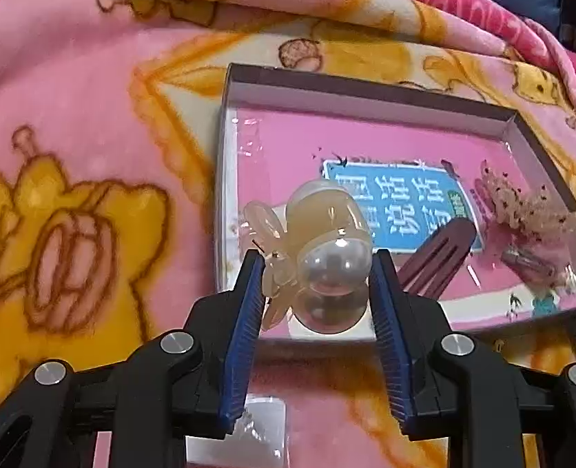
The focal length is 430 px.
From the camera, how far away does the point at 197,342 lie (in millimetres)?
85

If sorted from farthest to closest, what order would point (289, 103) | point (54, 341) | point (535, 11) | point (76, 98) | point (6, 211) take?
point (535, 11) → point (289, 103) → point (76, 98) → point (6, 211) → point (54, 341)

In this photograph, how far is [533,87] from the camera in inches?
19.26

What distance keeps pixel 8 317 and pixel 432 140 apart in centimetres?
37.3

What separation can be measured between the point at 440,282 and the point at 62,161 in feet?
0.920

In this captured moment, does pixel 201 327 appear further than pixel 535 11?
No

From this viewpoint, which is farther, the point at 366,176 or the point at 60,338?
the point at 366,176

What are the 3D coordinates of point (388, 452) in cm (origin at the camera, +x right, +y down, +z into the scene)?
(5.3, 12.5, 21.3)

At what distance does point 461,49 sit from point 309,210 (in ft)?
1.631

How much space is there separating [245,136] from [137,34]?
0.577 ft

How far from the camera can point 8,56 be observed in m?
0.280

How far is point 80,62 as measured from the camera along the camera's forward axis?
0.331 metres

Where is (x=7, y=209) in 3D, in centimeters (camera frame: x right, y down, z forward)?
(-19.3, -0.9, 24.5)

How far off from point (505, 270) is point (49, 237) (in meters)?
0.328

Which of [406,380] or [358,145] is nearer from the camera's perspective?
[406,380]

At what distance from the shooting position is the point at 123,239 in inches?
10.06

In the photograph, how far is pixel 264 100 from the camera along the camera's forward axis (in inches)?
13.83

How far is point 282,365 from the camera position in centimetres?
23.1

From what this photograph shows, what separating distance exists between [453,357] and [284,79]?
1.006ft

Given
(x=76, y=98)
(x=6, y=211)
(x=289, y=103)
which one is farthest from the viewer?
(x=289, y=103)

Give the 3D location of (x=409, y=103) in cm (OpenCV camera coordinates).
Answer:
(11.4, -12.1, 37.1)

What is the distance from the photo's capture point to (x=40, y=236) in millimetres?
241

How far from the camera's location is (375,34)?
0.466m
